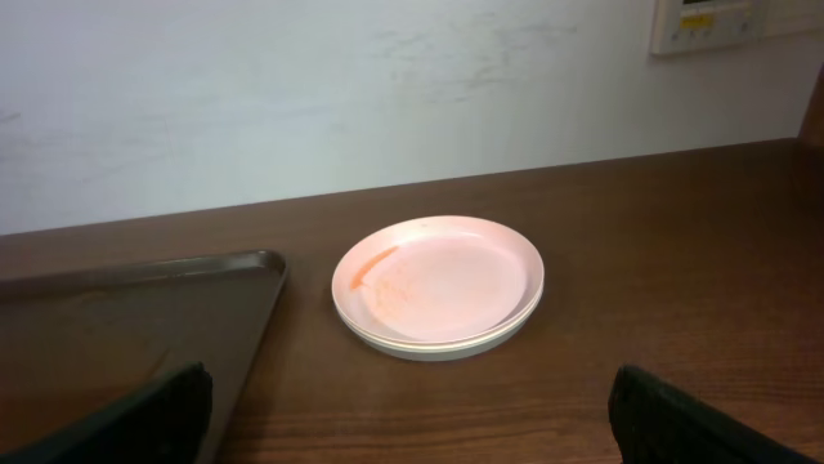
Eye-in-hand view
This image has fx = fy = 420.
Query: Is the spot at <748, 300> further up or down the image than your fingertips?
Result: In the image, the spot at <748, 300> appears further up.
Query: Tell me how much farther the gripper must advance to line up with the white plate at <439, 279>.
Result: Roughly 27.3cm.
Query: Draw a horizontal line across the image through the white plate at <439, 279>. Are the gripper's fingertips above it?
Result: No.
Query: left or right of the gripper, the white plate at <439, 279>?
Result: The white plate at <439, 279>? right.
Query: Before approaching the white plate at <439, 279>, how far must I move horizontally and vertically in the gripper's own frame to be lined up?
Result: Move 2.8cm right and 13.7cm down.
